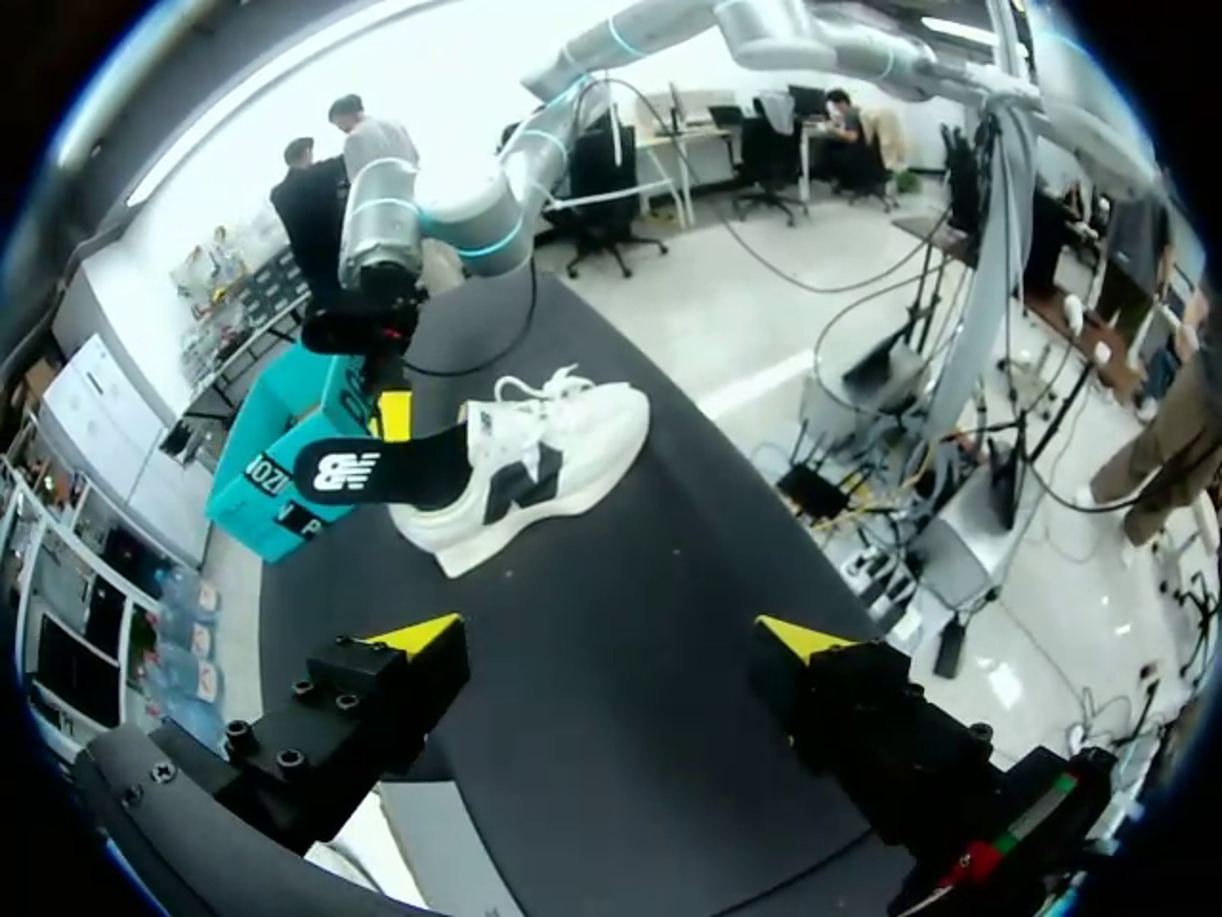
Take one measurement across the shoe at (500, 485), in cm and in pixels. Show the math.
Actual size: about 24.6 cm
Opposite edges: (432, 553), (600, 386)
Apparent size = sqrt((600 - 432)^2 + (553 - 386)^2) = 237 px
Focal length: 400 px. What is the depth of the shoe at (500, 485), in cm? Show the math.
Distance from the camera = focal length * actual size / apparent size = 400 * 24.6 / 237 = 41.5 cm
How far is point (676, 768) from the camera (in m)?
0.24
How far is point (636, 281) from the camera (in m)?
2.26
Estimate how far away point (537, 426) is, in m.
0.38
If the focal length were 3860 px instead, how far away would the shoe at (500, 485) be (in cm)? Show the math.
Distance from the camera = focal length * actual size / apparent size = 3860 * 24.6 / 237 = 400.7 cm
